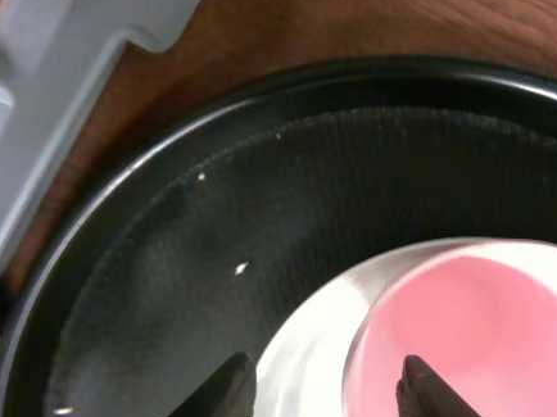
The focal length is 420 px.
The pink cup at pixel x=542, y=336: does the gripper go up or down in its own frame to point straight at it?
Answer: down
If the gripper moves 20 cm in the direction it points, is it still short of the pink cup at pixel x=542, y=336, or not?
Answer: no
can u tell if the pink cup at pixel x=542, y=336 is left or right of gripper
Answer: right
